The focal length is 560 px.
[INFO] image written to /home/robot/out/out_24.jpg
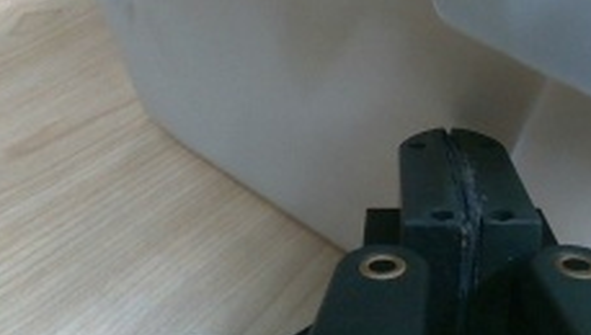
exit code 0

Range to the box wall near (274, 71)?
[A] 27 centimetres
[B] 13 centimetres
B
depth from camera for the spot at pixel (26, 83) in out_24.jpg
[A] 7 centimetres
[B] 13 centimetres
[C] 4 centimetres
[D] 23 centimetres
D
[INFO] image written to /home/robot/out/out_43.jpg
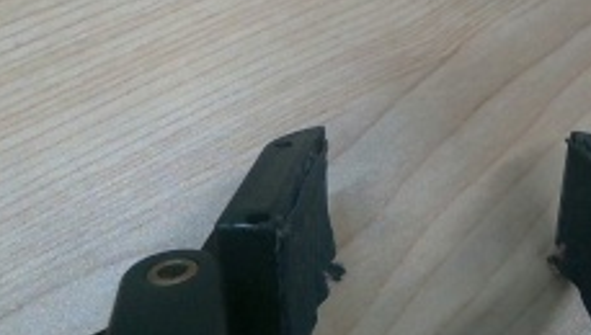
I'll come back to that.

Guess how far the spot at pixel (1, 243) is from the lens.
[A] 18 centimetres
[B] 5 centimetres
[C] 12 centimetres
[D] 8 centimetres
C
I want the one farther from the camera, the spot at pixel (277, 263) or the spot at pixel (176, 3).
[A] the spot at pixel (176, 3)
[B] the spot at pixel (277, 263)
A
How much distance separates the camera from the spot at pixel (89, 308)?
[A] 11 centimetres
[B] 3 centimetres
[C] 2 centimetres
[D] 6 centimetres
A
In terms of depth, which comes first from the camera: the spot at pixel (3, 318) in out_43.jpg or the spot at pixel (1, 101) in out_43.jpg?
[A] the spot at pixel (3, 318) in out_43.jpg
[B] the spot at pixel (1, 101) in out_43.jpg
A
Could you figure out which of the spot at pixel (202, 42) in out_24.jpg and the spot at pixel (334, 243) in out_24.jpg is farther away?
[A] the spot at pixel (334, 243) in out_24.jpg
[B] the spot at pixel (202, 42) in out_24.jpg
A
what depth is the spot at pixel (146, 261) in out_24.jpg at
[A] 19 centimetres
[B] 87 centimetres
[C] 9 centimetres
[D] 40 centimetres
A
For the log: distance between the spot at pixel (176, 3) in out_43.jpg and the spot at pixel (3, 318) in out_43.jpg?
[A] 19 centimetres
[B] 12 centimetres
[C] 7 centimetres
C
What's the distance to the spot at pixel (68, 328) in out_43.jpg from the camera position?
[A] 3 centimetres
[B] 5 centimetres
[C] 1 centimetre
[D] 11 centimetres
D
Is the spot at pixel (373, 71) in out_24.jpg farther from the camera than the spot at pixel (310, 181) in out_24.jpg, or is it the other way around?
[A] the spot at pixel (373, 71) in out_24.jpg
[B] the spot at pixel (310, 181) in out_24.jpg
B
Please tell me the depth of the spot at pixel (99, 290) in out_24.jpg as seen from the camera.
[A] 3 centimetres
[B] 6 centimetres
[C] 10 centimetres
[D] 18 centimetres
D
